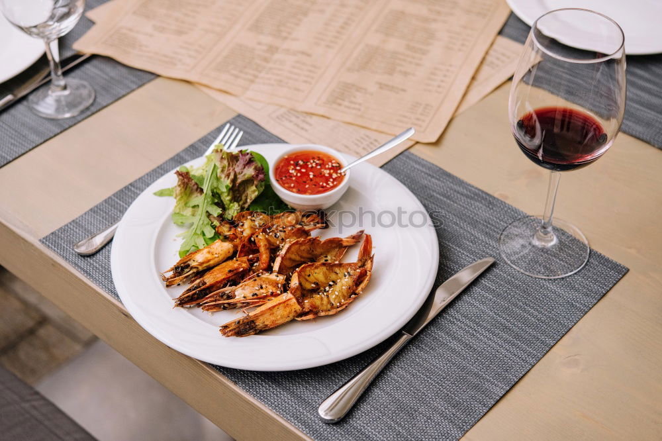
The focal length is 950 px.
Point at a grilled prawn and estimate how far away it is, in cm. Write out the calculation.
Position in the image: (309, 294)
Opposite edges: (226, 336), (373, 258)
Span in pixels = sqrt((373 - 226)**2 + (336 - 258)**2) = 166 px
Real span ~ 13.4 cm
Depth = focal length * real span / span in pixels = 950 * 13.4 / 166 = 76.7 cm
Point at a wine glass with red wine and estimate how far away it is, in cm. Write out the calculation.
Position in the image: (563, 126)
Opposite edges: (539, 277), (582, 10)
Span in pixels = sqrt((582 - 539)**2 + (277 - 10)**2) = 270 px
Real span ~ 21.3 cm
Depth = focal length * real span / span in pixels = 950 * 21.3 / 270 = 74.9 cm
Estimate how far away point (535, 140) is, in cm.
76.0
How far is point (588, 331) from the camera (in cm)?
78.6
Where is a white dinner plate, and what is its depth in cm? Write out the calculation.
Position in the image: (293, 337)
Opposite edges: (118, 292), (436, 263)
Span in pixels = sqrt((436 - 118)**2 + (292 - 263)**2) = 319 px
Real span ~ 26.1 cm
Depth = focal length * real span / span in pixels = 950 * 26.1 / 319 = 77.7 cm
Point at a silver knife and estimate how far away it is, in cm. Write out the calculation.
Position in the image: (407, 333)
Opposite edges: (322, 419), (486, 257)
Span in pixels = sqrt((486 - 322)**2 + (419 - 257)**2) = 231 px
Real span ~ 18.4 cm
Depth = focal length * real span / span in pixels = 950 * 18.4 / 231 = 75.7 cm
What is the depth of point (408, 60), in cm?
107.2
